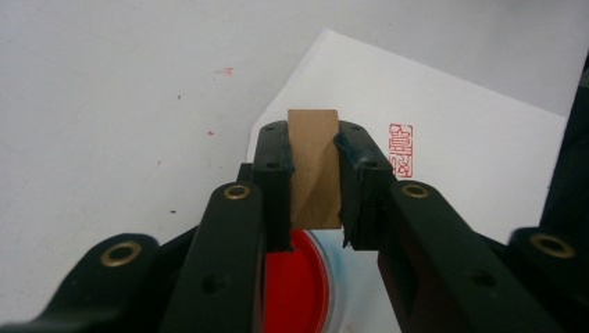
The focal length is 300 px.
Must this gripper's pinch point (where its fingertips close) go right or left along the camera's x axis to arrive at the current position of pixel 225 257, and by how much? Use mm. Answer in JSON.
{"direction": "left", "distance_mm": 18}

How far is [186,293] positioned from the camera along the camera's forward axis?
50 millimetres

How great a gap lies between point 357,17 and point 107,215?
0.196m

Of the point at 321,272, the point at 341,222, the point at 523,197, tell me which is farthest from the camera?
the point at 523,197

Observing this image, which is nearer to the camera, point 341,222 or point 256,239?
point 256,239

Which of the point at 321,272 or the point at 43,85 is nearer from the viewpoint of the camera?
the point at 321,272

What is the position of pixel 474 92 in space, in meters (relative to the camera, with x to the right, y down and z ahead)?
(0.107, -0.045, 0.179)

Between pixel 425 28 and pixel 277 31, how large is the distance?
9.7cm

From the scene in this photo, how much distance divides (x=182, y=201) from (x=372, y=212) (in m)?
0.117

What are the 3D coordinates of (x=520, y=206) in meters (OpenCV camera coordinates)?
(0.119, 0.021, 0.158)

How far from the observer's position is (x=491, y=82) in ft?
0.592

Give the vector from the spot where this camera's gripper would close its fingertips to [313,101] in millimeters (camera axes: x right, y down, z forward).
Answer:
(6, -34, 74)

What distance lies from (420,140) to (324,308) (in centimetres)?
10.4

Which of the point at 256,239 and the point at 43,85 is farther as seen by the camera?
the point at 43,85

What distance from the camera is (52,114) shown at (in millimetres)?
186

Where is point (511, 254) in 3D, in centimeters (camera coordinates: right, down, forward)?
(4.7, 1.9, 6.5)

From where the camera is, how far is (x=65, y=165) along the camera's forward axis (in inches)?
6.89

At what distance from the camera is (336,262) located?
15.3cm

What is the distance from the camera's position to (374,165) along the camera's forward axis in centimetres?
8.3

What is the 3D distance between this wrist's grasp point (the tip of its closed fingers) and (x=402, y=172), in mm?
80

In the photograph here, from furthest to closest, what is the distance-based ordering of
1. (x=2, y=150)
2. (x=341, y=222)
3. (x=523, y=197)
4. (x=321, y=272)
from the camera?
(x=2, y=150) > (x=523, y=197) > (x=321, y=272) > (x=341, y=222)

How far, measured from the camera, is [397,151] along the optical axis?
17.0 centimetres

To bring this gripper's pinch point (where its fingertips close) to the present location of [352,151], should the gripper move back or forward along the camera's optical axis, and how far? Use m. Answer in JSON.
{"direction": "back", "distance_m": 0.019}

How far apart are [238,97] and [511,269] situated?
15.9 centimetres

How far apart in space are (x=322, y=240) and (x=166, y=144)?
0.347ft

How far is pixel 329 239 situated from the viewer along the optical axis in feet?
0.514

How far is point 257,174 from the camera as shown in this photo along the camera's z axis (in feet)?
0.263
